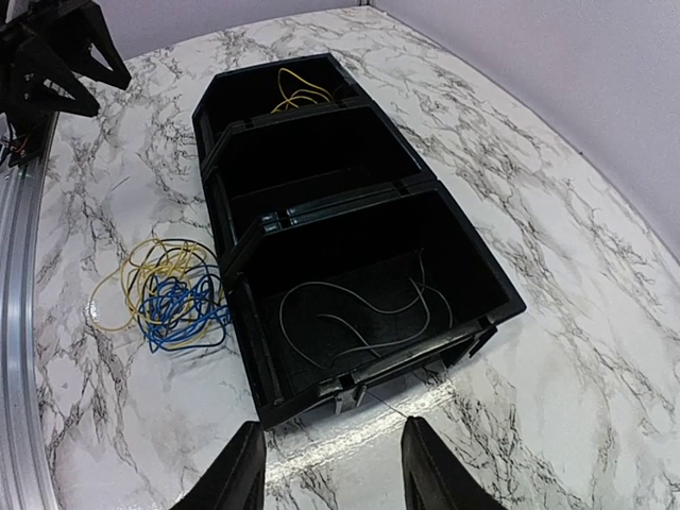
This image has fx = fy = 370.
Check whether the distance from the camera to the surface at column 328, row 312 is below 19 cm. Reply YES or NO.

NO.

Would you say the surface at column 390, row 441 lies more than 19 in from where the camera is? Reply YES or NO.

NO.

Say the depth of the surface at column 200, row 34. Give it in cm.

69.3 cm.

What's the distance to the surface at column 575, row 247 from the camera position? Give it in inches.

13.2 in.

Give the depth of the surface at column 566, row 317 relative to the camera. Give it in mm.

289 mm.

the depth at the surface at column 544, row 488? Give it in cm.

20.5 cm.

